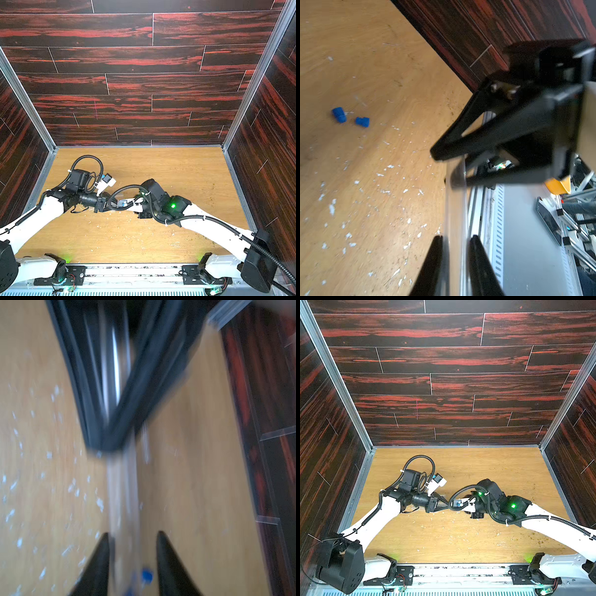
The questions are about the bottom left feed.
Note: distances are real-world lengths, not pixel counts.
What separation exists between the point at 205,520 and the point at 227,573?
0.124 metres

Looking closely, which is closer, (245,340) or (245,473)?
(245,473)

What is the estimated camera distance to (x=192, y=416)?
46.2 centimetres

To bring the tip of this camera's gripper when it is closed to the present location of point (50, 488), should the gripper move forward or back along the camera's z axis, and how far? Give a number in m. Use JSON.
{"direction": "forward", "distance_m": 0.138}

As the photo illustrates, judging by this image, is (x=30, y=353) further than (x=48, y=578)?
Yes

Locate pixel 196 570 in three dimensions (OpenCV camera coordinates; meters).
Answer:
(0.096, 0.234, 0.356)

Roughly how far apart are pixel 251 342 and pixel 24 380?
0.667 meters

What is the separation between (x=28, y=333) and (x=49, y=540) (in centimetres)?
31.3

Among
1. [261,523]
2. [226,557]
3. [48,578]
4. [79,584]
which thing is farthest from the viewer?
[261,523]

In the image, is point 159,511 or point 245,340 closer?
point 159,511

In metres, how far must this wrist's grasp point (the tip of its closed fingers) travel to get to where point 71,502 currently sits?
0.187

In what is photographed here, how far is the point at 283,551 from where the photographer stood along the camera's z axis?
0.492m

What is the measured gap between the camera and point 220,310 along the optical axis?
0.639 m

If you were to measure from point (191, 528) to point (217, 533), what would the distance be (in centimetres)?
8.7

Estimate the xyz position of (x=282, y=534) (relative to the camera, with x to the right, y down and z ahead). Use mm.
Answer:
(359, 218, 494)

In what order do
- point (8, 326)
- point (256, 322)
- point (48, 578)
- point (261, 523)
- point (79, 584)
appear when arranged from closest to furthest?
point (79, 584)
point (48, 578)
point (8, 326)
point (261, 523)
point (256, 322)

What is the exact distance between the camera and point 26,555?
201 millimetres

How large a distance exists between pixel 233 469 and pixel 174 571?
0.506m

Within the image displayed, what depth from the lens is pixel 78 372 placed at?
7.0 cm

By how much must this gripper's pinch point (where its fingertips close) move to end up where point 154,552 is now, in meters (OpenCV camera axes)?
(0.019, 0.128, 0.213)

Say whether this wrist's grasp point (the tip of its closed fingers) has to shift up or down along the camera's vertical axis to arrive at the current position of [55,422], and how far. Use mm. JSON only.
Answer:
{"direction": "up", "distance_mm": 89}

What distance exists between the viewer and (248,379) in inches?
22.89

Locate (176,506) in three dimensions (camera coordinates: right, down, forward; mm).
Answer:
(58, 115, 362)

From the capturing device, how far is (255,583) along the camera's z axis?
1.508 ft

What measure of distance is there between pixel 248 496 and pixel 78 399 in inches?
22.83

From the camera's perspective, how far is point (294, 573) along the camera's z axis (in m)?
0.473

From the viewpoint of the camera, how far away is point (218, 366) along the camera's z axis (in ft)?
1.982
